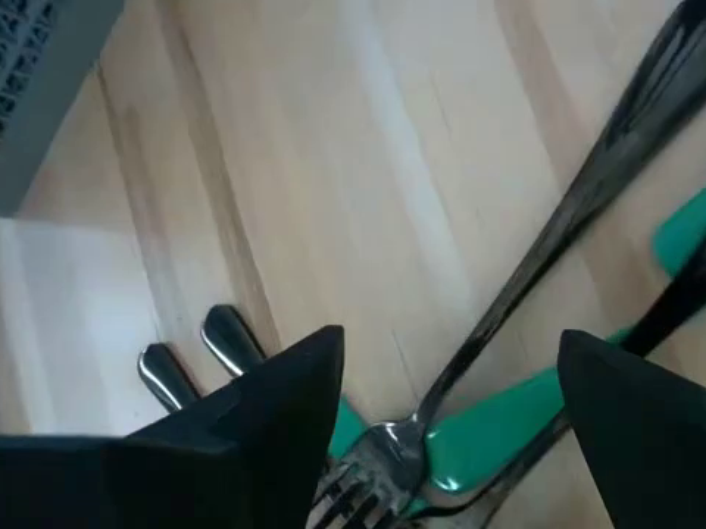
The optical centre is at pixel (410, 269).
<question>The slim dark handle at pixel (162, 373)'s position minus the fingertip position, in camera axes x forward, y right, z down, units of inches: what is it?</question>
<answer>3.0, -4.2, 0.9</answer>
